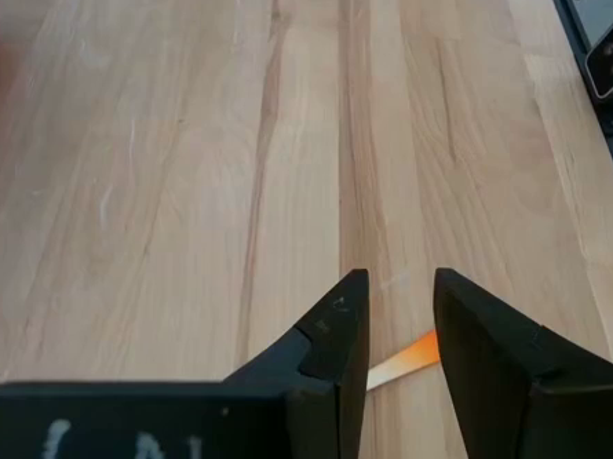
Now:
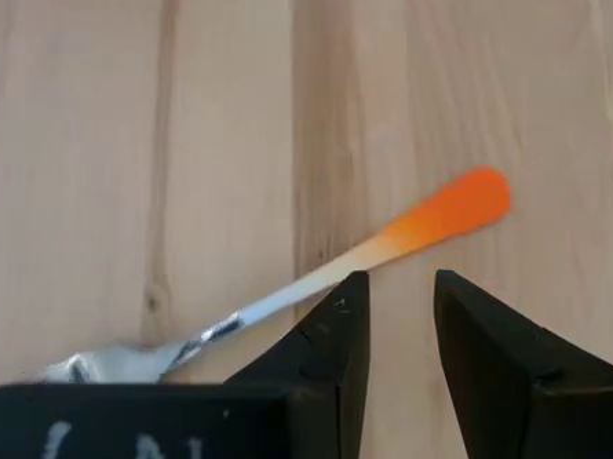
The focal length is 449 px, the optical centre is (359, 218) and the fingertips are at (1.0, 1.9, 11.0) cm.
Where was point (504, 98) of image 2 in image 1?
[496, 246]
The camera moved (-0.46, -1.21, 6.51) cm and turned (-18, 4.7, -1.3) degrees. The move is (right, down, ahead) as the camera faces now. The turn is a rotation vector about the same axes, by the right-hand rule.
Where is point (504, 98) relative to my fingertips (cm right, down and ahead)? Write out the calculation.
In image 1: (496, 246)
Lens distortion: small
With the camera's turn undone = (496, 246) rotated by (18, -4.7, 1.3) degrees = (461, 106)
Parallax in x = 461 - 504 = -43 px
Pixels from centre = 461 - 359 = 102 px
Depth = (focal length × move right - pixels from centre × move ahead) / parallax = (449 × (-0.46) - 102 × 6.51) / (-43) = (-206.54 - 664.02) / (-43) = -870.56 / (-43) = 20.2 cm
Right of the camera = (x - centre x) × depth / focal length = (504 - 359) × 20.2 / 449 = 6.5 cm
Down from the camera = (y - centre y) × depth / focal length = (98 - 218) × 20.2 / 449 = -5.4 cm
Offset = (right, down, depth) - fingertips = (6.5, -5.4, 20.2) - (1.0, 1.9, 11.0) = (5.5, -7.3, 9.2) cm
Would closing now pinch that exact spot? no
